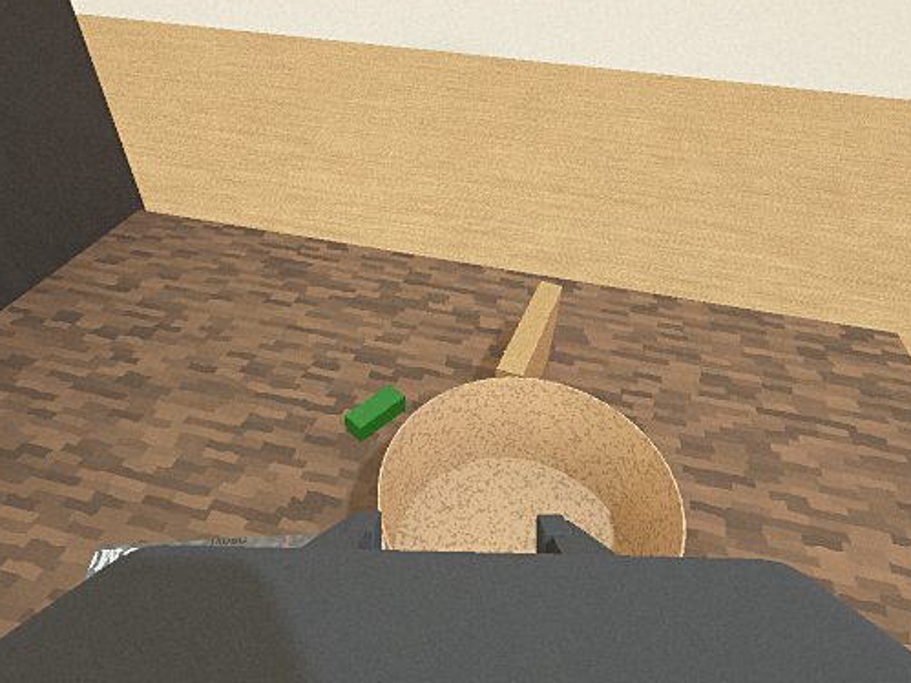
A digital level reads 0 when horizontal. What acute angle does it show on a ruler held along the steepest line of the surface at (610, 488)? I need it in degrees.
86
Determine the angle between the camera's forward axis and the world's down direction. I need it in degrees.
48
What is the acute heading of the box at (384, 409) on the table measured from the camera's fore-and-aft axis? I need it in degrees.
41
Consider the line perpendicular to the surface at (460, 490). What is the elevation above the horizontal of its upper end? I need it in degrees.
90
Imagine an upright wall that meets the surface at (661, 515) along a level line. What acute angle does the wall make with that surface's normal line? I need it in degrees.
87
